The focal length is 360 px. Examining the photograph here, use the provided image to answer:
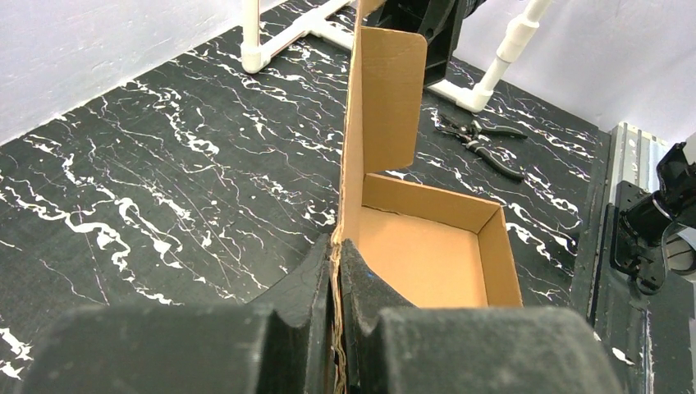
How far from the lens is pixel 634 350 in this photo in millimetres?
432

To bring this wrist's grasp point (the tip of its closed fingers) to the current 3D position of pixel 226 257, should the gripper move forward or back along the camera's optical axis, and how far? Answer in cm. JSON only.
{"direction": "forward", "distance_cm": 25.5}

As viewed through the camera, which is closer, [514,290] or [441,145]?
[514,290]

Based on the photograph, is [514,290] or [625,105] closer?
[514,290]

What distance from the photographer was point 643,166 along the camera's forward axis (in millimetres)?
661

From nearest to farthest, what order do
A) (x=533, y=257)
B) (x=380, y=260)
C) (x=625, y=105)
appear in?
(x=380, y=260), (x=533, y=257), (x=625, y=105)

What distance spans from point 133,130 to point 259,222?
0.228 metres

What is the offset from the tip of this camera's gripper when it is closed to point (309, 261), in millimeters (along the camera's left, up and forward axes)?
(8, -1, -39)

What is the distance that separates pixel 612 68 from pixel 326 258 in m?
0.810

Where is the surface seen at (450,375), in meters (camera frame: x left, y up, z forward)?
(-0.009, -0.015, 0.030)

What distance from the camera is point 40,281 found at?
0.353 meters

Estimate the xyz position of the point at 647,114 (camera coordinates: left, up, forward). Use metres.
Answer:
(-0.609, 0.171, 0.697)

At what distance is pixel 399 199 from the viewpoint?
1.506 feet

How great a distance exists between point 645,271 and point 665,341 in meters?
0.096

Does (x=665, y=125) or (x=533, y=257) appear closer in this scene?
(x=533, y=257)

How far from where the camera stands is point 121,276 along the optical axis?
371 millimetres

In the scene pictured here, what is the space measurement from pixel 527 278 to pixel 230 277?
0.376m

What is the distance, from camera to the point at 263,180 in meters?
0.478

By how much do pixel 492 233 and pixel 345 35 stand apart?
0.464 metres

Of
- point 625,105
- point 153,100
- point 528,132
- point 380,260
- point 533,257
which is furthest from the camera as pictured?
point 625,105

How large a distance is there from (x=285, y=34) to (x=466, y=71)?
1.247 feet

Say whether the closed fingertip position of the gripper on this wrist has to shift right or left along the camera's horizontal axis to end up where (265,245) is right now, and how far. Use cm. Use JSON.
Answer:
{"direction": "left", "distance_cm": 8.8}

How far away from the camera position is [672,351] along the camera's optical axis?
43.8cm

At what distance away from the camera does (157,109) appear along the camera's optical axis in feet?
1.702

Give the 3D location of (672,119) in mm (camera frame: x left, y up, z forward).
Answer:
(-646, 158, 684)

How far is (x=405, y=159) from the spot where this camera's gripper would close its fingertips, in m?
0.227

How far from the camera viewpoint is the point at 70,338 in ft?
0.103
